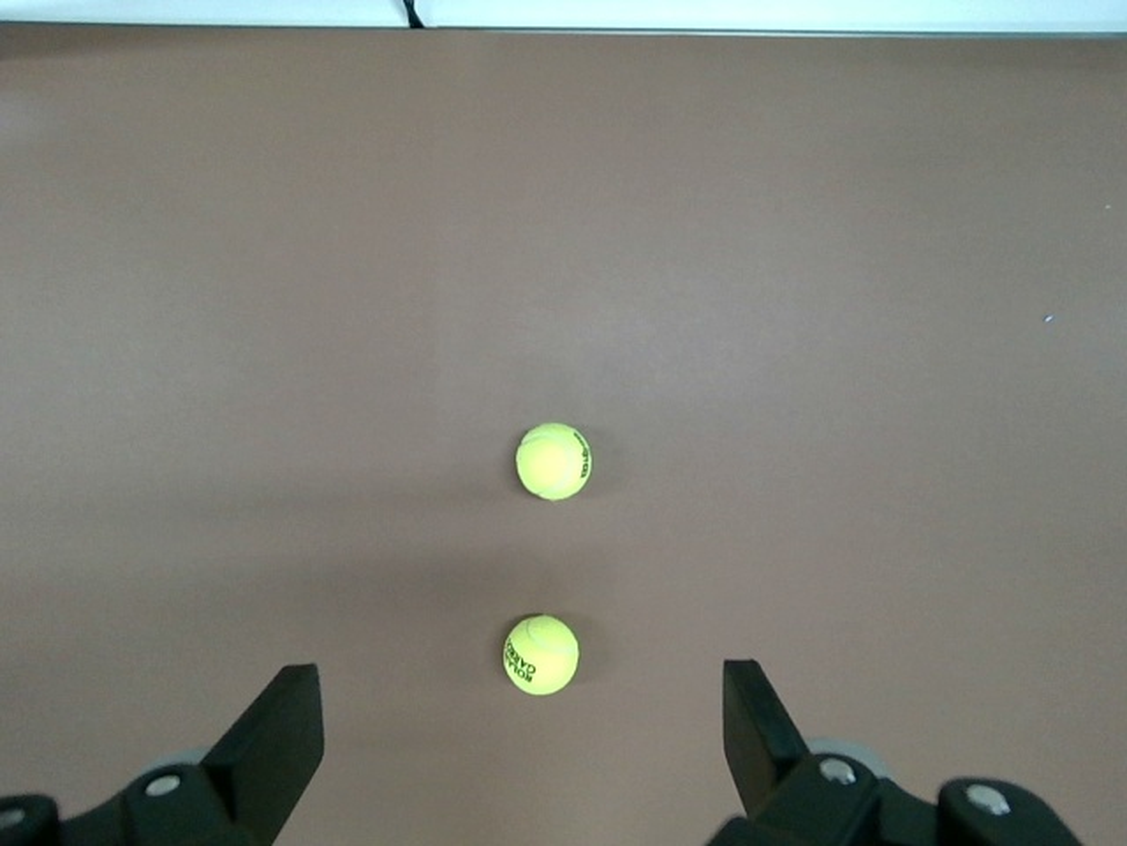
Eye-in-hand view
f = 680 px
The ball near <541, 647> width?
Answer: ~6.6 centimetres.
Can you tell how far the ball near <541, 647> is from the camera?
Answer: ~59.4 centimetres.
